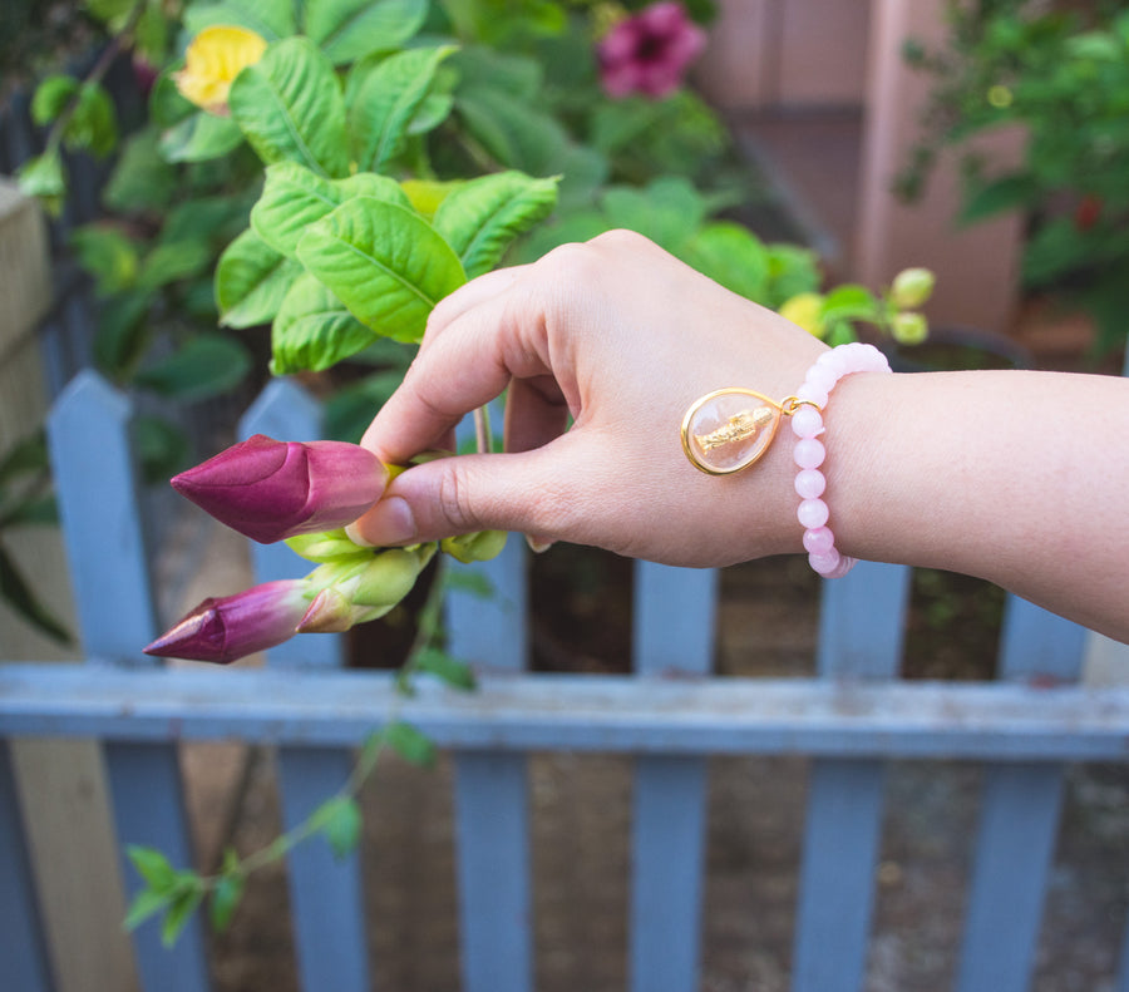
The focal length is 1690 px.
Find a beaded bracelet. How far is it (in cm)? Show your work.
Position in the image: (757, 425)
Opposite edges: (764, 395), (819, 573)
Apparent span = √((819 − 764)² + (573 − 395)²) = 186 px
Real span ≈ 5.2 cm
Depth = focal length × real span / apparent span = 1690 × 5.2 / 186 = 47.2 cm
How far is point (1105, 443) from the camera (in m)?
0.460
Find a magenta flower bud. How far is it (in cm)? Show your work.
Position in the image: (285, 487)
Opposite edges: (177, 489), (385, 479)
Apparent span = √((385 − 177)² + (489 − 479)²) = 208 px
Real span ≈ 5.3 cm
Depth = focal length × real span / apparent span = 1690 × 5.3 / 208 = 43.1 cm
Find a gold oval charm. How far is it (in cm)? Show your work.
Position in the image: (729, 429)
Opposite edges: (685, 452), (779, 404)
Apparent span = √((779 − 685)² + (452 − 404)²) = 106 px
Real span ≈ 3.0 cm
Depth = focal length × real span / apparent span = 1690 × 3.0 / 106 = 47.8 cm
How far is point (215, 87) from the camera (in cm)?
60.3
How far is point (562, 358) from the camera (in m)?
0.490
